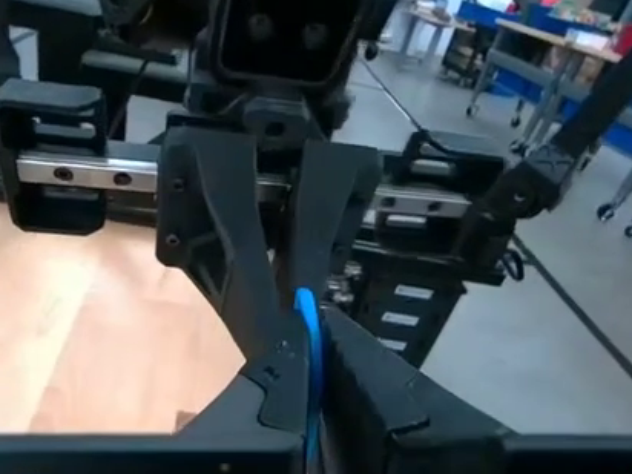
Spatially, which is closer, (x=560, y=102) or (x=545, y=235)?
(x=545, y=235)

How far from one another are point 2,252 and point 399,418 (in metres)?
0.488

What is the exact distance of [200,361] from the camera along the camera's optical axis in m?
0.398

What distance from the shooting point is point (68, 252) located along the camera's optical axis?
18.51 inches

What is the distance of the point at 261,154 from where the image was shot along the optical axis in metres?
0.187

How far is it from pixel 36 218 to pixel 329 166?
0.392 feet

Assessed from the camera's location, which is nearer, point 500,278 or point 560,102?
point 500,278

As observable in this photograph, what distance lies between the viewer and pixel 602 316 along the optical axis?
2693 mm

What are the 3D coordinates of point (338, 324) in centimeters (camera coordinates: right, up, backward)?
(0.4, -1.7, -9.6)

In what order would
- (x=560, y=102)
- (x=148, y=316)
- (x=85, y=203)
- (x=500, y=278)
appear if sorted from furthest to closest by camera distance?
(x=560, y=102), (x=500, y=278), (x=148, y=316), (x=85, y=203)

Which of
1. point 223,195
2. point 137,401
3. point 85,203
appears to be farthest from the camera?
point 137,401

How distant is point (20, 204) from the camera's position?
185 mm

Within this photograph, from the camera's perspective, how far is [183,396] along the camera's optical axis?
0.361 metres

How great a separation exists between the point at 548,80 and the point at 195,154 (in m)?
5.461

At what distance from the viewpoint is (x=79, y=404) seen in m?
0.328

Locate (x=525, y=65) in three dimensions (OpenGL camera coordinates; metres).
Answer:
(1.989, 1.647, -5.046)

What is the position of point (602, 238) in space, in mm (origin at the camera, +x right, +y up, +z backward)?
(2025, -15, -3767)

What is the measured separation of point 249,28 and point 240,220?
0.069m

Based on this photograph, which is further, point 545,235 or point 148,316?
point 545,235

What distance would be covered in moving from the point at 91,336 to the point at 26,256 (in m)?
0.128

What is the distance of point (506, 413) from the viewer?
71.39 inches

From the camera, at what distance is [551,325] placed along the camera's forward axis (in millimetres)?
2452

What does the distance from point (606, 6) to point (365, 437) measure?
6049 millimetres
